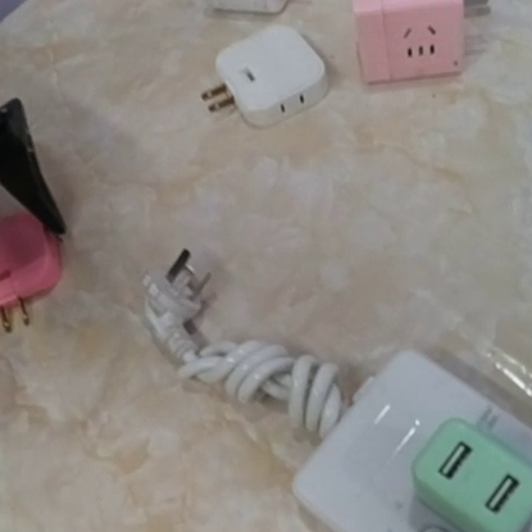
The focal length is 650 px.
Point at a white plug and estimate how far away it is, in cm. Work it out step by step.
Pixel: (272, 73)
Edges: (210, 104), (317, 55)
Size in the image = √((317 - 210)² + (104 - 55)²) = 118 px
Physical size ≈ 7.3 cm
Distance from the camera = focal length × physical size / size in the image = 650 × 7.3 / 118 = 40.2 cm
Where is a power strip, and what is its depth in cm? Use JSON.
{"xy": [354, 483], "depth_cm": 24.5}
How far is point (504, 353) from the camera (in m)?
0.279
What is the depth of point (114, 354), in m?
0.343
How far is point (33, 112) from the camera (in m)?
0.459
